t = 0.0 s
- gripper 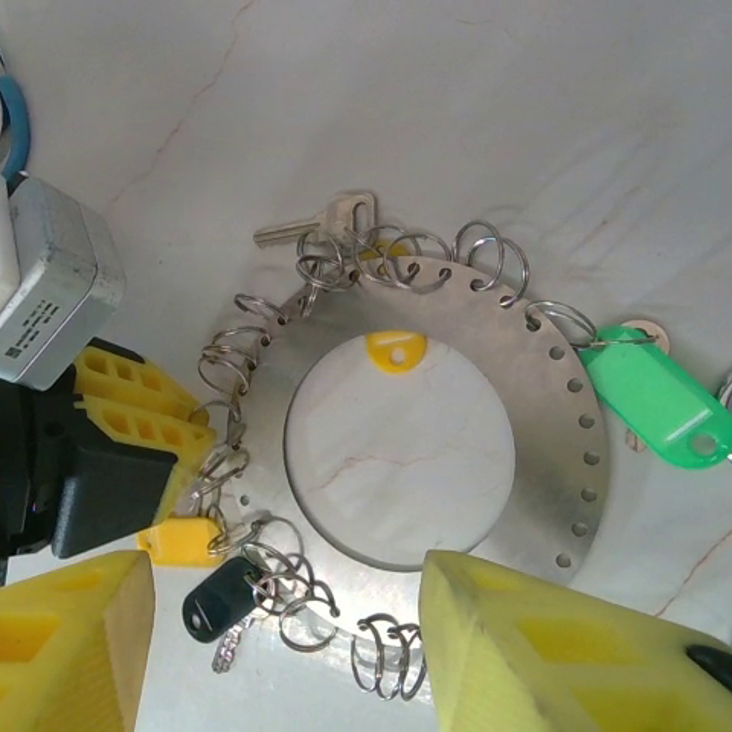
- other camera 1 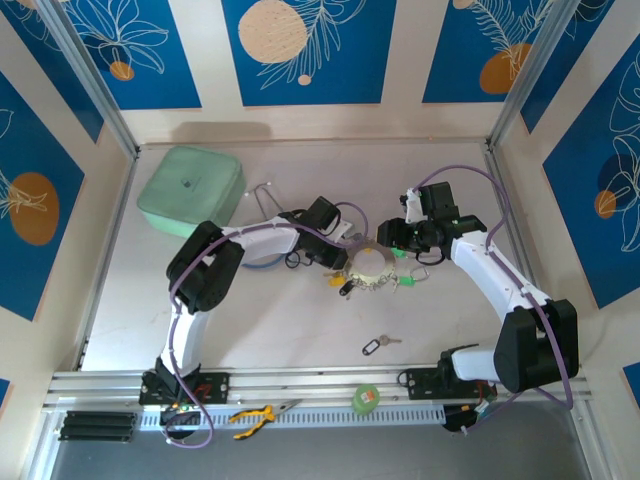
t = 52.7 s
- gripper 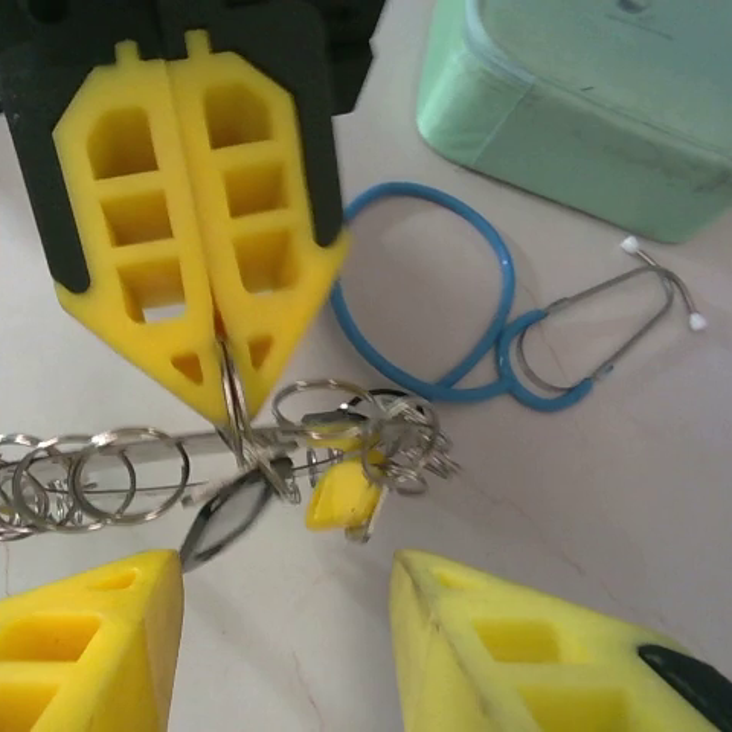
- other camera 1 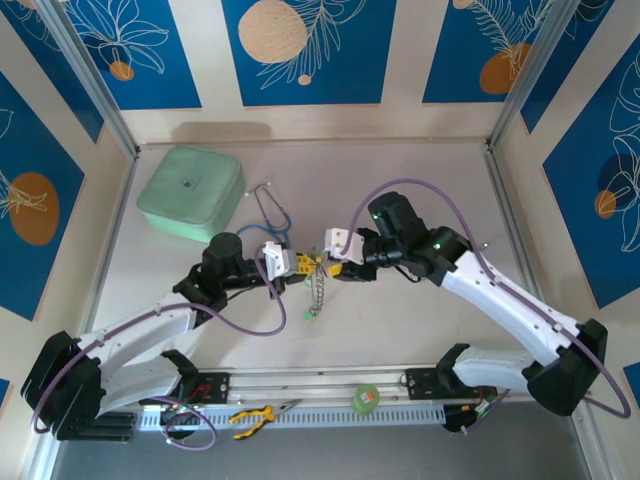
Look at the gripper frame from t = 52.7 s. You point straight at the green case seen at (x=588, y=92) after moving 19.5 centimeters right and 5.8 centimeters up.
